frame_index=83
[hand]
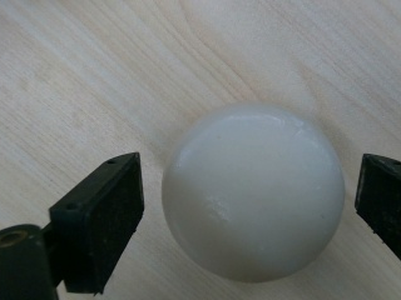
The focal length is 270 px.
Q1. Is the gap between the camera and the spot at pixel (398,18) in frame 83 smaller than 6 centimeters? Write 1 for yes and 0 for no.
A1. 0

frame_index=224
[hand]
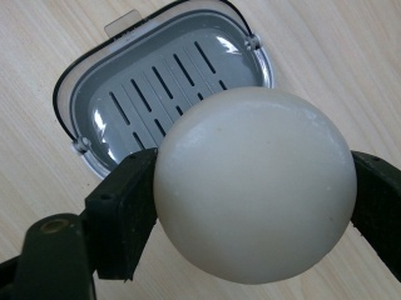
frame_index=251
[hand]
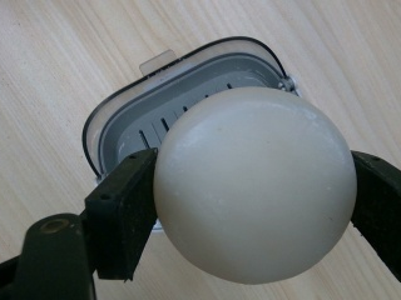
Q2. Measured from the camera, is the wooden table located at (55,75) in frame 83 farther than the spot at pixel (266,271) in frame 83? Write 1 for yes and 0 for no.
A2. 1

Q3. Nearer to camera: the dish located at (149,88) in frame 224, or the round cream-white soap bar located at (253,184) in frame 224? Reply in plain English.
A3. Comparing how far the dish located at (149,88) in frame 224 and the round cream-white soap bar located at (253,184) in frame 224 are from the camera, the nearer is the round cream-white soap bar.

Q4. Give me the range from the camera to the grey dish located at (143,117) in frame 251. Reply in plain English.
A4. The range from the camera to the grey dish located at (143,117) in frame 251 is 19 centimeters.

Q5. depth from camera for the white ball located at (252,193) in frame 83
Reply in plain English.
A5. The white ball located at (252,193) in frame 83 appears at a camera distance of 10 centimeters.

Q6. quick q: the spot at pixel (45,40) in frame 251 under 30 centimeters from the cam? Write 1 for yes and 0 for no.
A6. 1

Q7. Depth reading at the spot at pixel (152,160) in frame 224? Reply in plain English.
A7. The distance from the camera to the spot at pixel (152,160) in frame 224 is 9 centimeters.

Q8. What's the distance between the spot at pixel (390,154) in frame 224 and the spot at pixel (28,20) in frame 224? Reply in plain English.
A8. The vector from the spot at pixel (390,154) in frame 224 to the spot at pixel (28,20) in frame 224 has a length of 30 centimeters.

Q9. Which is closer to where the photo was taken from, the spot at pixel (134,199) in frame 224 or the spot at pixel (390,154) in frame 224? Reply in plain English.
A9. Between the spot at pixel (134,199) in frame 224 and the spot at pixel (390,154) in frame 224, the one closer to the camera is the spot at pixel (134,199) in frame 224.

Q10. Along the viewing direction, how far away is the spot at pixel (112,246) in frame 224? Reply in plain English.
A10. Measured from the camera, the spot at pixel (112,246) in frame 224 is 7 centimeters away.

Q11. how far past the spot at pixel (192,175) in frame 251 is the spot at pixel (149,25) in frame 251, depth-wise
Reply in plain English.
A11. Relative to the camera, the spot at pixel (149,25) in frame 251 is deeper than the spot at pixel (192,175) in frame 251 by 12 centimeters.

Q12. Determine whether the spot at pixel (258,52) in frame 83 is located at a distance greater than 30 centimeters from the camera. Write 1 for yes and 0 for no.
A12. 0

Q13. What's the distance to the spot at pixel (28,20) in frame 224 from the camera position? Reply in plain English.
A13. The distance between the lens and the spot at pixel (28,20) in frame 224 is 21 centimeters.

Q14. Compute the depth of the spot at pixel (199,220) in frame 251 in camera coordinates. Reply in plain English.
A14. The distance between the lens and the spot at pixel (199,220) in frame 251 is 8 centimeters.

